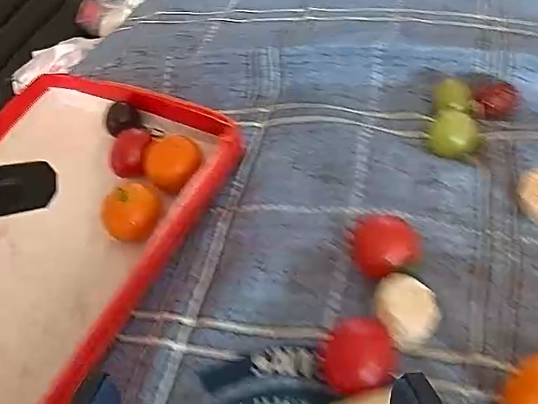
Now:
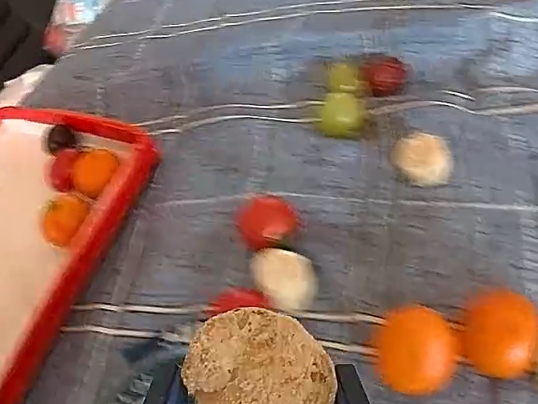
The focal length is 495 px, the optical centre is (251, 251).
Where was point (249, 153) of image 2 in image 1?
[352, 163]
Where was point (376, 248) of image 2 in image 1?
[497, 286]
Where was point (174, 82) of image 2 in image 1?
[260, 72]
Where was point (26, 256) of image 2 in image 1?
[78, 247]
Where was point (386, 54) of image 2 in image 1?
[495, 77]
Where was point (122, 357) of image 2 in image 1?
[201, 381]
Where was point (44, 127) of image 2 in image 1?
[104, 102]
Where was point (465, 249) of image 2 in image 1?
out of view
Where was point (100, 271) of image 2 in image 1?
[171, 276]
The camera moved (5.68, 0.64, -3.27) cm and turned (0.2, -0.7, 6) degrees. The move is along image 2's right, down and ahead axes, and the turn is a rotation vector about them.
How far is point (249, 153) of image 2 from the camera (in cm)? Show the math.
Match in image 1: (352, 163)
Lens distortion: small
With the camera's turn undone = (352, 163) rotated by (-0.2, 0.7, -6) degrees = (349, 154)
Shift in x = 349 - 249 = 100 px
Pixels from centre = 349 - 251 = 98 px
Depth = (focal length * move right - pixels from centre * move ahead) / shift = (495 * 5.68 - 98 * (-3.27)) / 100 = (2811.6 - (-320.46)) / 100 = 3132.06 / 100 = 31.3 cm
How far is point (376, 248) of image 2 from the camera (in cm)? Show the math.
Match in image 1: (497, 286)
Lens distortion: too large to triangulate
Depth by eye ~ 24.3 cm
